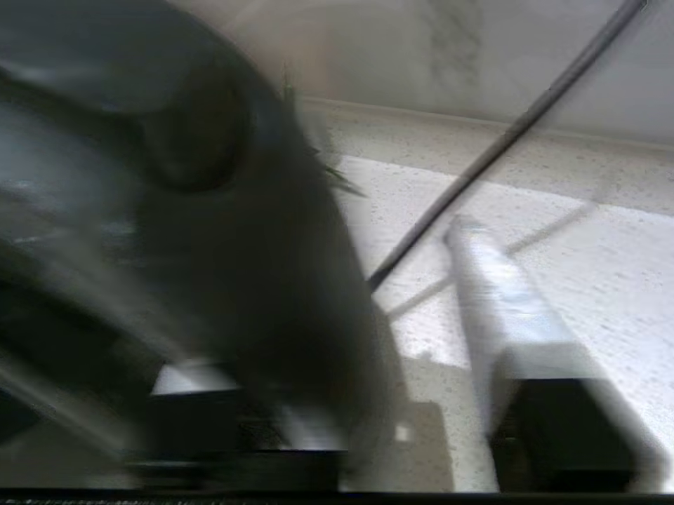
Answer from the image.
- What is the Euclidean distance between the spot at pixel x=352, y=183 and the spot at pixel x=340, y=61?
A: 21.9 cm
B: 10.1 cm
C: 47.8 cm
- B: 10.1 cm
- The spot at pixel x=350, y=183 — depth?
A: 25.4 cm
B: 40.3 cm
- B: 40.3 cm
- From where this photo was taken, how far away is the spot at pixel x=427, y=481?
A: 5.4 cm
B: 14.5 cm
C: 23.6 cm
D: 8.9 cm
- C: 23.6 cm
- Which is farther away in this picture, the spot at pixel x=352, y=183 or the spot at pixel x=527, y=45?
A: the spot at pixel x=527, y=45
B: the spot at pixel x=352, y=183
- B: the spot at pixel x=352, y=183
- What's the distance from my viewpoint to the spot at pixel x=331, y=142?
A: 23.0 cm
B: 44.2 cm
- B: 44.2 cm
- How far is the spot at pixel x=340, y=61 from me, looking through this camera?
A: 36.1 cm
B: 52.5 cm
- A: 36.1 cm
